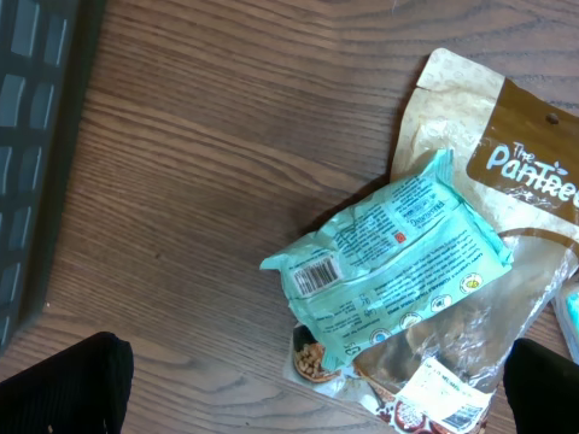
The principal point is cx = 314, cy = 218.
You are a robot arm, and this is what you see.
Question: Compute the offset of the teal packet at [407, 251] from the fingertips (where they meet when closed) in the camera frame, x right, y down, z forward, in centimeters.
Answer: (5.2, -1.6, 11.9)

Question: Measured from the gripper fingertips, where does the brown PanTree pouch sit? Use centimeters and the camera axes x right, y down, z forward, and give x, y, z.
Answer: (13.0, -5.1, 11.0)

